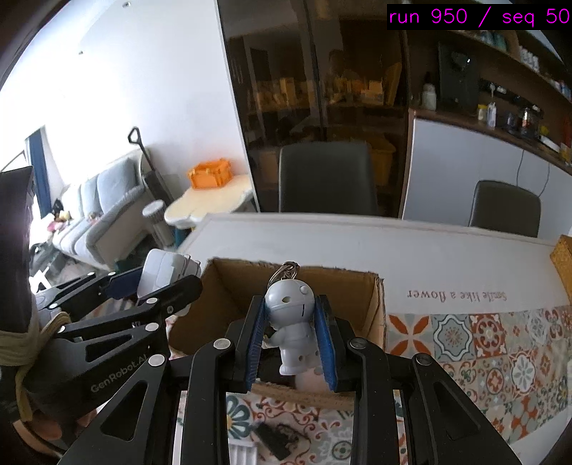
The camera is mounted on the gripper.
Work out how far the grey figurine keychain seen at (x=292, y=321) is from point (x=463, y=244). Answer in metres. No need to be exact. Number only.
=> 0.58
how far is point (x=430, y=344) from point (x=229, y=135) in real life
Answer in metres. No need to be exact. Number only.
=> 1.65
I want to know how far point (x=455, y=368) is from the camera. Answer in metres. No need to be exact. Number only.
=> 0.25
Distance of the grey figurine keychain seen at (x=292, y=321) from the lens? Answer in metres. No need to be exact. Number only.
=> 0.11
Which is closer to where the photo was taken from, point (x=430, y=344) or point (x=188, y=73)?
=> point (x=430, y=344)
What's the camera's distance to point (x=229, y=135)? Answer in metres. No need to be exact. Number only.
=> 1.43
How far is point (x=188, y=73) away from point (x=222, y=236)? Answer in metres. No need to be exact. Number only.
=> 1.45
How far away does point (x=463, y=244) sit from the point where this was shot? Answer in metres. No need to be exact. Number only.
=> 0.46
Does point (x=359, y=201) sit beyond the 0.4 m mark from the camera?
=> Yes.
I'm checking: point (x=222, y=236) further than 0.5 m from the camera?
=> Yes.
